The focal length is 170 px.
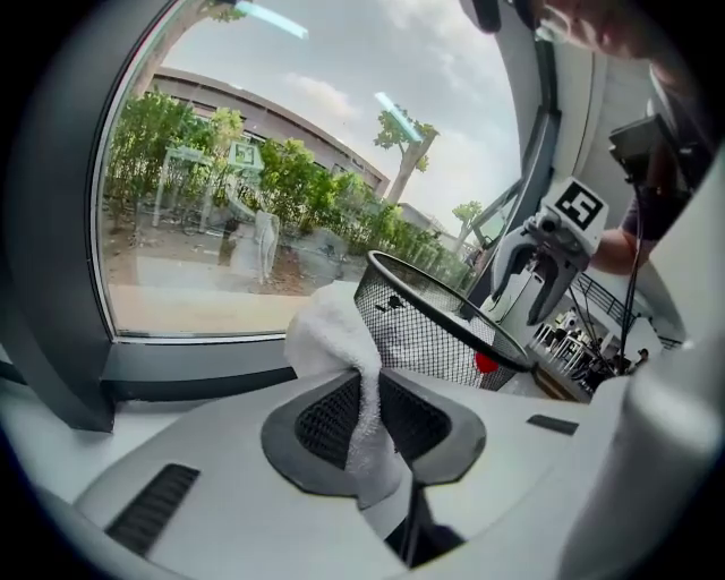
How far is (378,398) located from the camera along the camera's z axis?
0.311 ft

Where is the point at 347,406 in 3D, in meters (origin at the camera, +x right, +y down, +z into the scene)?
(-0.010, 0.062, 0.079)

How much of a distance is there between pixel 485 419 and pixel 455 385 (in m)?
0.031

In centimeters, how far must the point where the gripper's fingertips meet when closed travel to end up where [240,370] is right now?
20.9

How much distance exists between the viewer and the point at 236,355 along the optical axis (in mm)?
209

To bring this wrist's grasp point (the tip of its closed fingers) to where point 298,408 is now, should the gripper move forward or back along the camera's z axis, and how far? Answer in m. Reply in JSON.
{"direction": "back", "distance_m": 0.057}

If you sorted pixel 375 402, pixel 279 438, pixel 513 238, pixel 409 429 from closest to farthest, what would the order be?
pixel 279 438 < pixel 409 429 < pixel 375 402 < pixel 513 238

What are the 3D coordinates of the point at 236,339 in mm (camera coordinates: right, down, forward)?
(-208, 82, 231)

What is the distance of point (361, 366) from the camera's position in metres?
0.098

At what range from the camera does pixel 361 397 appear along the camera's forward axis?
0.094m

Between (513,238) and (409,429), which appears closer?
(409,429)

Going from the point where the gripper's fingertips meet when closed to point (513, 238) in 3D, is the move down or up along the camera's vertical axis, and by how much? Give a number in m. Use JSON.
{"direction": "up", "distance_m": 0.123}

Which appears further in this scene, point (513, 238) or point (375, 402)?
point (513, 238)

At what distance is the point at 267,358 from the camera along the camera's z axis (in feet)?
0.774

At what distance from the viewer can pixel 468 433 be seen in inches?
1.55

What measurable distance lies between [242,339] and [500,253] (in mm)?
408

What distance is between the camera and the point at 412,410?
2.67 inches

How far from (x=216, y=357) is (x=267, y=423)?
9.23 inches

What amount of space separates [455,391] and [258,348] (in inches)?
11.08

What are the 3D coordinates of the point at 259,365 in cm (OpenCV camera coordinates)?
(-15.7, 11.4, 21.9)

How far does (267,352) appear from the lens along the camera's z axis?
0.245m

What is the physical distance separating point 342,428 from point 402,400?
0.117 ft

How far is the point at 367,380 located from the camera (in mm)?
96

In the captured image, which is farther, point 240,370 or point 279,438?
point 240,370

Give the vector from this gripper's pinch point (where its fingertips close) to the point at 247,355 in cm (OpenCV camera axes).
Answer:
(-18.8, 4.8, 11.1)

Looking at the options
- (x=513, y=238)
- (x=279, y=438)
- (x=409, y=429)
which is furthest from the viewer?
(x=513, y=238)
